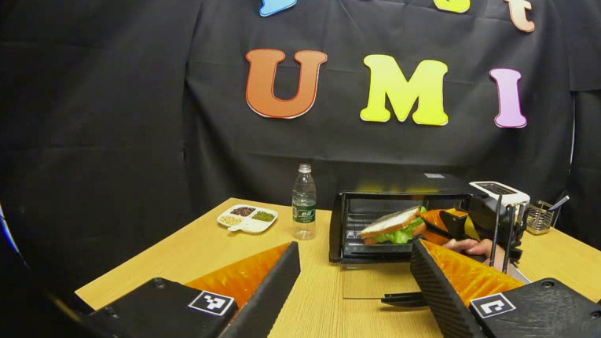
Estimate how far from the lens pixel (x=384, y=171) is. About 87.8 cm
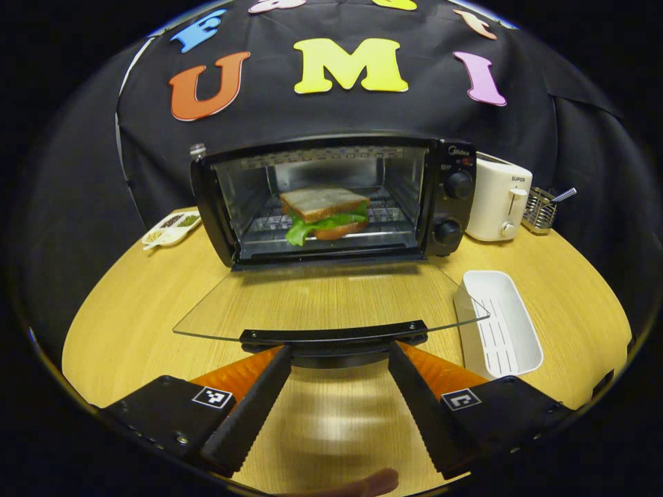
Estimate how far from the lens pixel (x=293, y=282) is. About 29.0 cm
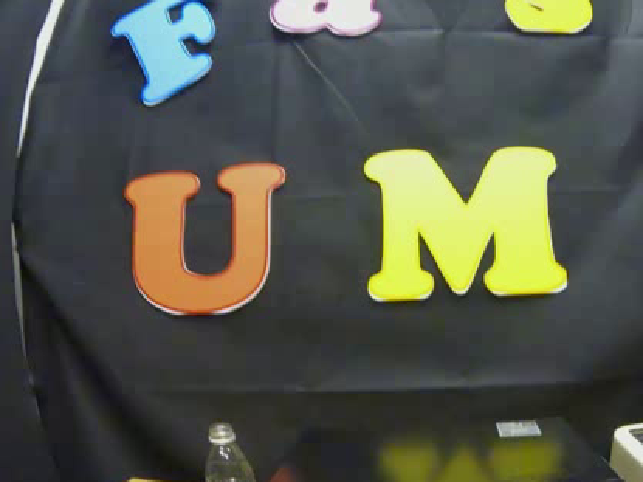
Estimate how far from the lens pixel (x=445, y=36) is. About 87.0 cm
